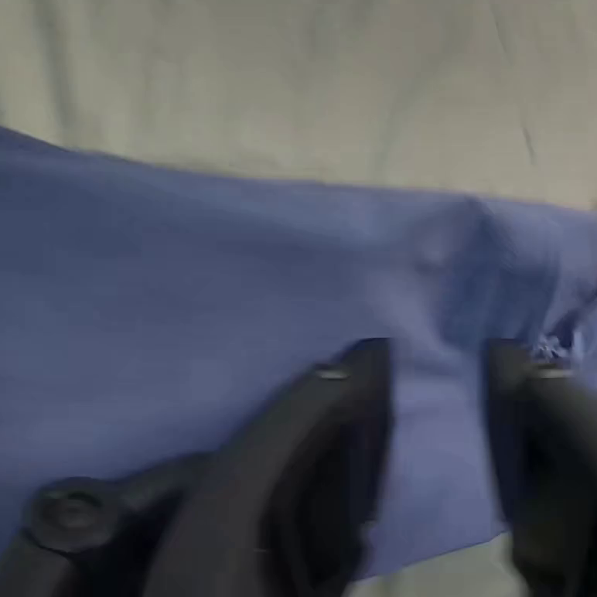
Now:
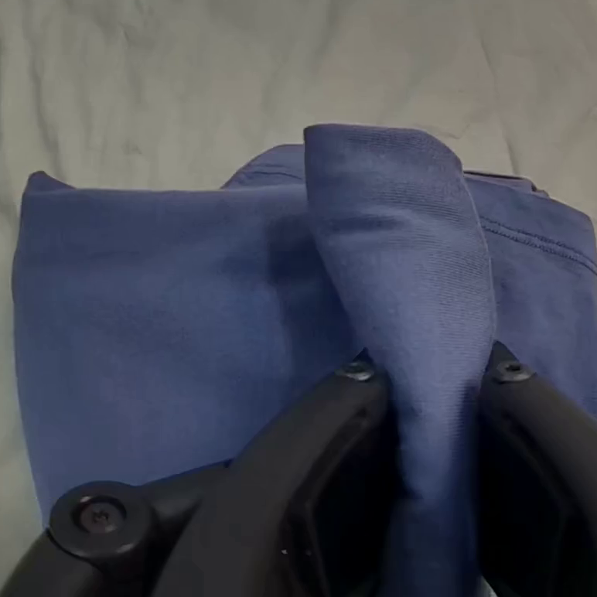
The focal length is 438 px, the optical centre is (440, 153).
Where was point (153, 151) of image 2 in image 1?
[176, 59]
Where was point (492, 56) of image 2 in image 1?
[505, 43]
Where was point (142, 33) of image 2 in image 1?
out of view
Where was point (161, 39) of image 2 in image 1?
out of view
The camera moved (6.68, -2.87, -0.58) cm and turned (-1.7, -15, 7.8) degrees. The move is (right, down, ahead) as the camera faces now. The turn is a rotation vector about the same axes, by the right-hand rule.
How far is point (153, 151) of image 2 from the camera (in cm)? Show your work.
Match in image 1: (176, 59)
Lens distortion: too large to triangulate
Depth by eye ≈ 17.2 cm
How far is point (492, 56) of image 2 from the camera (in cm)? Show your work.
Match in image 1: (505, 43)
Lens distortion: small
Corrected for the turn = (505, 43) rotated by (1.7, 15, -7.8) degrees = (612, 4)
Shift in x = 612 − 492 = 120 px
Pixels from centre = 612 − 440 = 172 px
Depth = (focal length × move right − pixels from centre × move ahead) ÷ shift = (438 × 6.68 − 172 × (-0.58)) ÷ 120 = (2925.84 − (-99.76)) ÷ 120 = 3025.6 ÷ 120 = 25.2 cm
